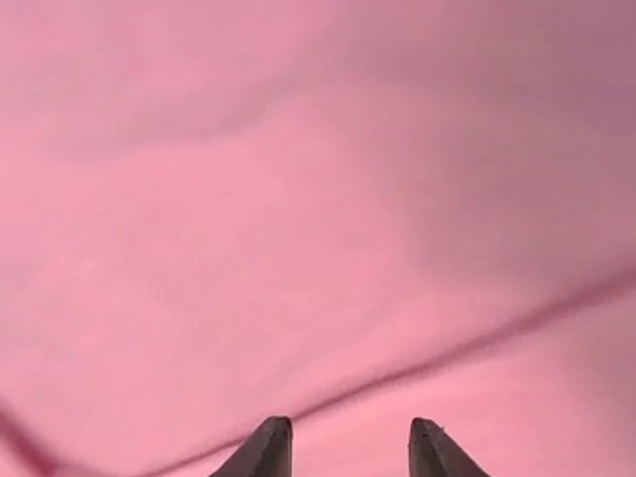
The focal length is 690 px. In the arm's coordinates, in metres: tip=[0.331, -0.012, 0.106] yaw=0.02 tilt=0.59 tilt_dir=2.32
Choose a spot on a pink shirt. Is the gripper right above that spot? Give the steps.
Pink shirt: at (549, 186)
Spot straight below the gripper: (473, 284)
Gap right in the image ≈ 0.022 m
Gap up in the image ≈ 0.036 m
Image right, in the arm's axes = (cos(yaw), sin(yaw)) = (cos(0.02), sin(0.02)) = (1.000, 0.020)
Image up, in the arm's axes = (-sin(yaw), cos(yaw)) = (-0.020, 1.000)
Move = gap right × image right + gap up × image up = 0.022 × (1.000, 0.020) + 0.036 × (-0.020, 1.000) = (0.021, 0.036) m
New position = tip + move = (0.331, -0.012) + (0.021, 0.036) = (0.352, 0.024) m
Distance to move = √(0.021² + 0.036²) = 0.042 m
Lined up (within 0.02 m)? 0.042 ≥ 0.02, so no
